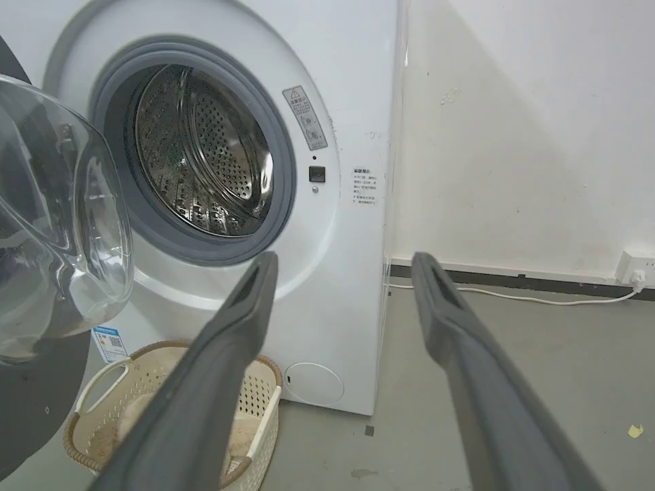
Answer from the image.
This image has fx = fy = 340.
Estimate how far from the lens the point at (133, 159) is. A rough figure will do. Answer in a sentence. The depth at the point at (133, 159) is 587mm.
How far from the camera would you say the point at (434, 447) is? A rough figure will do. Answer in a sentence. The depth of the point at (434, 447) is 599mm.
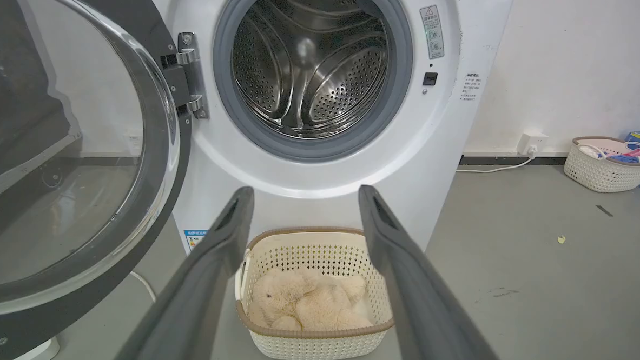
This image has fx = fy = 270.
Estimate how far from the lens the point at (496, 102) is. A rough figure will do. Answer in a sentence. The depth at the point at (496, 102) is 1045mm.
How far from the camera would you say the point at (392, 53) is? A rough figure will do. Answer in a sentence. The depth of the point at (392, 53) is 447mm.
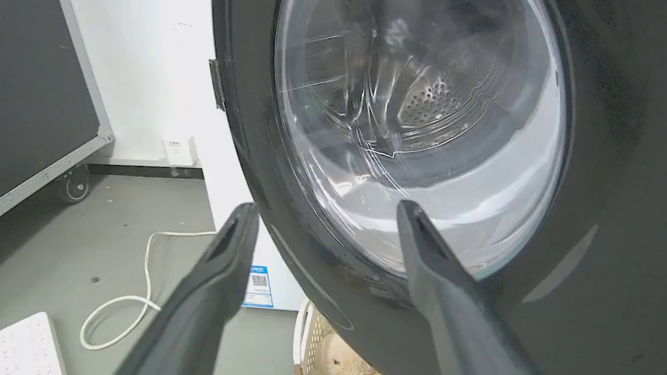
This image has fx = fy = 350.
Estimate how far from the lens the point at (55, 314) is. A rough figure will do. Answer in a sentence. The depth at the point at (55, 314) is 721mm.
How far from the camera would you say the point at (28, 175) is? A rough figure will do. Answer in a sentence. The depth of the point at (28, 175) is 877mm.
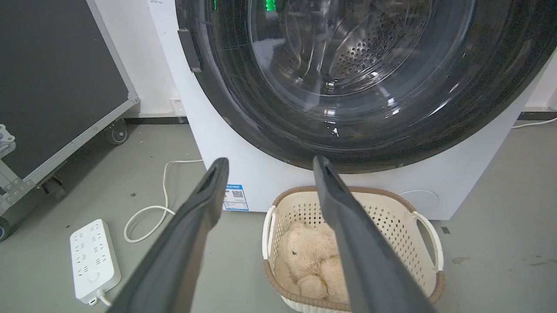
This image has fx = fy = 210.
Estimate how far from the lens the wheeled black case at (57, 87) is. A rough figure will do. Answer in a sentence. The depth at the wheeled black case at (57, 87) is 696mm.
How far from the camera would you say the point at (408, 166) is? A rough figure will do. Answer in a sentence. The depth of the point at (408, 166) is 433mm.
